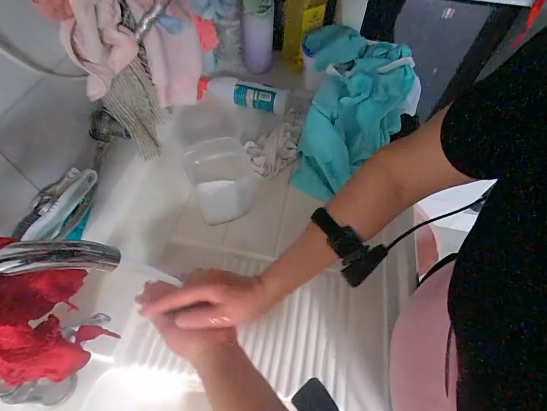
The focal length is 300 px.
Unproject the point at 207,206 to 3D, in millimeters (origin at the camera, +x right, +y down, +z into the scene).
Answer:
(-128, 2, 582)

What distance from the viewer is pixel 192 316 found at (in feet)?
1.22

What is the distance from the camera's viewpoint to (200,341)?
36.9cm

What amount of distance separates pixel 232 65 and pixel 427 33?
0.67 m

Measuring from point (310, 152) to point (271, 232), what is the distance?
18.2 centimetres

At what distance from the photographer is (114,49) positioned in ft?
1.51

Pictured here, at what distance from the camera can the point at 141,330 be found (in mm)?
472

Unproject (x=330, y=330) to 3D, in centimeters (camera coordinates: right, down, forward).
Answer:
(9.4, 20.6, 49.0)

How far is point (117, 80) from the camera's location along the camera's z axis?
500 millimetres

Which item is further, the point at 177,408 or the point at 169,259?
the point at 177,408

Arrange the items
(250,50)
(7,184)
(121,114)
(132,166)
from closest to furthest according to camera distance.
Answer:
1. (7,184)
2. (121,114)
3. (132,166)
4. (250,50)

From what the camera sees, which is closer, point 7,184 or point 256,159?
point 7,184

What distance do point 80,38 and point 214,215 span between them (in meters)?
0.34

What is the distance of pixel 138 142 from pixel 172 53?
0.17 metres

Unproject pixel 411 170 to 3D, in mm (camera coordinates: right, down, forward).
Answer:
(170, -43, 367)

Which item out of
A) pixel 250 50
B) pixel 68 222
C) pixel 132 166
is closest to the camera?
pixel 68 222

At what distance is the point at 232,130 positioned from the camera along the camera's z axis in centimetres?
74.6

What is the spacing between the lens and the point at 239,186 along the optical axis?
608mm

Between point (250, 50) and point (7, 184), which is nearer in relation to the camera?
point (7, 184)

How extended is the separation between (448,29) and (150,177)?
102.6cm

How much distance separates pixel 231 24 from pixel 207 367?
74.0 cm

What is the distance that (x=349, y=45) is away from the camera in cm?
67.7

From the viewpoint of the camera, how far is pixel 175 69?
20.54 inches
